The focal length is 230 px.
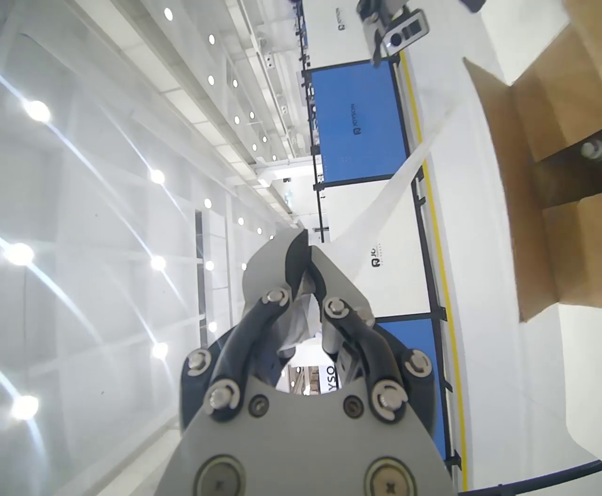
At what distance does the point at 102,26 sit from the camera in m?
3.55

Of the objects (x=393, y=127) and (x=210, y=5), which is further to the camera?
(x=210, y=5)

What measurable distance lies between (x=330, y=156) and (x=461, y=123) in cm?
123.6

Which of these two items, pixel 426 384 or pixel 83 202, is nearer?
pixel 426 384

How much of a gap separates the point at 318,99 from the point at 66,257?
4.29 meters

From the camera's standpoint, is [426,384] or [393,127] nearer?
[426,384]

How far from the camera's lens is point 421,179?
2338 mm

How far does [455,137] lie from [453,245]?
0.86 meters

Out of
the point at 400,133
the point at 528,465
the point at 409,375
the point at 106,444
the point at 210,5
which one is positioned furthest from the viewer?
the point at 210,5

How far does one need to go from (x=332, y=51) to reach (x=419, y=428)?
3.42 metres

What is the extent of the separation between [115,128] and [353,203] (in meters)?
4.77

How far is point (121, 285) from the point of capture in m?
3.89

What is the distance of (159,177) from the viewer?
4.80m

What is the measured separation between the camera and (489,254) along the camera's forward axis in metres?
1.45

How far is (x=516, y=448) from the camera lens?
1241 mm

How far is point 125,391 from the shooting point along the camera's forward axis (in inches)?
147.56

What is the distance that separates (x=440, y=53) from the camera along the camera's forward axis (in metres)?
1.66

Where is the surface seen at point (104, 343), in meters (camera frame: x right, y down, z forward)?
(-3.406, 1.596, 3.563)

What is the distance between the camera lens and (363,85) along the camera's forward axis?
246.2 cm

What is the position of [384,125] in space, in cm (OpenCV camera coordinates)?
(83.6, -133.7, 240.8)

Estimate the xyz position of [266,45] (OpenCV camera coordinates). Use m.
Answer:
(-1.030, -4.993, 5.287)

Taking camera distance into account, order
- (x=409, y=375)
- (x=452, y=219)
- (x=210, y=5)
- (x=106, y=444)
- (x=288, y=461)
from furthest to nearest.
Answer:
(x=210, y=5) > (x=106, y=444) > (x=452, y=219) > (x=409, y=375) > (x=288, y=461)

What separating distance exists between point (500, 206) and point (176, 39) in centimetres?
642.0
